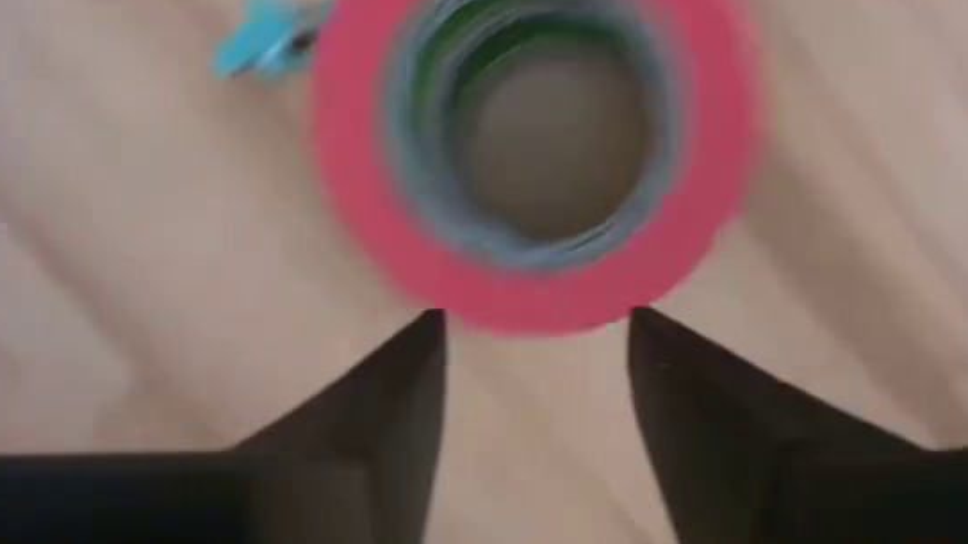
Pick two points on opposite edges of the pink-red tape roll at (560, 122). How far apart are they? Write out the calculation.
Physical span: about 11.7 cm
Edge pixels: (316, 122), (754, 122)
Apparent span = 754 - 316 = 438 px
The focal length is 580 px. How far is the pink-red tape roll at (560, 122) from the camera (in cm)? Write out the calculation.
Distance = focal length * physical span / apparent span = 580 * 11.7 / 438 = 15.5 cm
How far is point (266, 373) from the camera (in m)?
0.26
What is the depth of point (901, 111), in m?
0.22
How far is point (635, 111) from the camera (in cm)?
22.2
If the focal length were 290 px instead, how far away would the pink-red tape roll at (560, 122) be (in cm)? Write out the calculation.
Distance = focal length * physical span / apparent span = 290 * 11.7 / 438 = 7.7 cm
